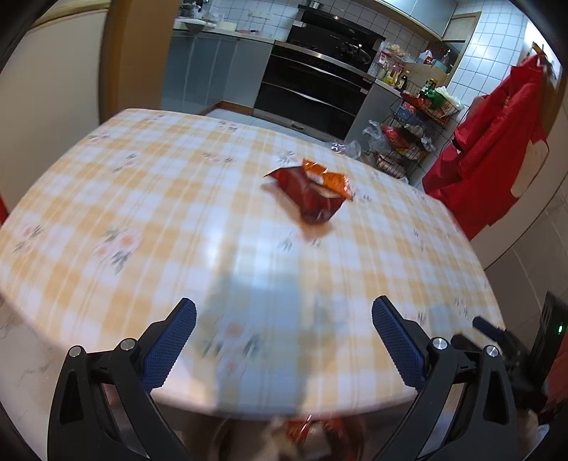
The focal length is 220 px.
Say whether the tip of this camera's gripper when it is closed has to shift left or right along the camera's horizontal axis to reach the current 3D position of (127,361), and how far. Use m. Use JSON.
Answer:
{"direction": "left", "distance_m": 0.054}

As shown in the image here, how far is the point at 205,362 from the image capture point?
0.576ft

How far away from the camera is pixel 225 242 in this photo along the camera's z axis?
273mm

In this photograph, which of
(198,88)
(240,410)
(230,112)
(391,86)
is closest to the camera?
(240,410)

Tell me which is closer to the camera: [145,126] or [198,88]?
[145,126]

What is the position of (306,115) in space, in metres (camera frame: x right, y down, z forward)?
(0.221, -1.107, 1.790)

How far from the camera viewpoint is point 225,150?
16.35 inches

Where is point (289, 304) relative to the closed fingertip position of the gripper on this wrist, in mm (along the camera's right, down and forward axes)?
(9, 46, 116)

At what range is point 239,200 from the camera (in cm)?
33.2

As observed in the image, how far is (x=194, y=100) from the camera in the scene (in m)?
1.252

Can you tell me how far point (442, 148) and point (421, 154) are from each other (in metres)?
0.182

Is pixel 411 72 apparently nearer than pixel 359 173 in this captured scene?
No

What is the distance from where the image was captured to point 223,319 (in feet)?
0.691

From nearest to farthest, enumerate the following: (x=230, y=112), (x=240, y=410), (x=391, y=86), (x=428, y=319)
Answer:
(x=240, y=410) < (x=428, y=319) < (x=391, y=86) < (x=230, y=112)

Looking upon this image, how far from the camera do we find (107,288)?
17.9cm

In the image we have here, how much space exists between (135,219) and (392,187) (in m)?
0.623

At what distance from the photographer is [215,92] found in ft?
4.985

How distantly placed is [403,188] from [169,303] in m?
0.676

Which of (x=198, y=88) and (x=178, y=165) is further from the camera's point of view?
(x=198, y=88)

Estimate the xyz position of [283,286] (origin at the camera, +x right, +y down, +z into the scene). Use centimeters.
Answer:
(0.1, 6.1, 25.9)

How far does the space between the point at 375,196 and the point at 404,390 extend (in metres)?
0.419

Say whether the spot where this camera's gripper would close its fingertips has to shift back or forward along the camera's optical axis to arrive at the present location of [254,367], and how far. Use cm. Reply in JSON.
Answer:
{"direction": "forward", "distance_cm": 5.7}

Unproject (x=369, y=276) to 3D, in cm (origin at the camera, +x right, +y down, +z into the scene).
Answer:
(13.4, 6.3, 31.4)

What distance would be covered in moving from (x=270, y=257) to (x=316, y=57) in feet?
6.131

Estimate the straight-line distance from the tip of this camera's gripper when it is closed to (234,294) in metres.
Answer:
0.120

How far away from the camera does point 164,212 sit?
0.272 m

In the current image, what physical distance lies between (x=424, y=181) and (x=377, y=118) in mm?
1045
